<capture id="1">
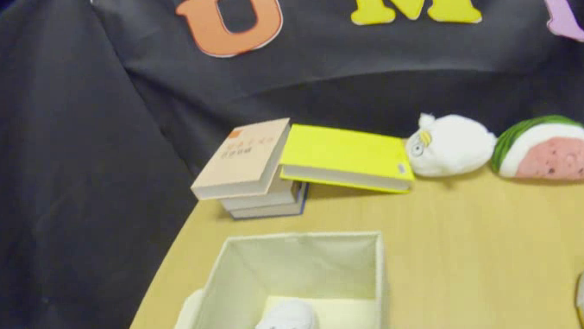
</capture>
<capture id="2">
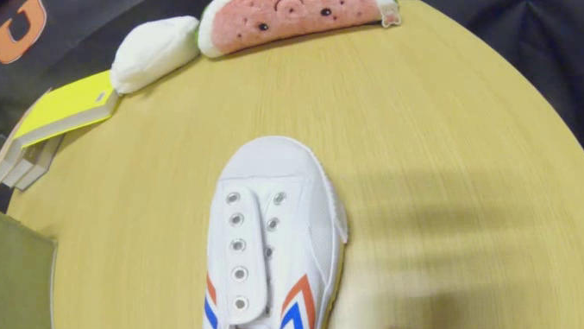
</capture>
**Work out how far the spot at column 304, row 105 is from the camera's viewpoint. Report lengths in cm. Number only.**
26.7

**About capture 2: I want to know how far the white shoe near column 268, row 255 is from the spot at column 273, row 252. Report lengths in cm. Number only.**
0.3

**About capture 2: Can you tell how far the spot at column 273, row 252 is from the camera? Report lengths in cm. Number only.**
14.3

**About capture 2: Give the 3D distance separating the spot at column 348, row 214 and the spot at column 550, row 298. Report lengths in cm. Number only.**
15.6

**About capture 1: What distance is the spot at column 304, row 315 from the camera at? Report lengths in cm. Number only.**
30.0

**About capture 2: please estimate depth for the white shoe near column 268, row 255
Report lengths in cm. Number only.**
14.4

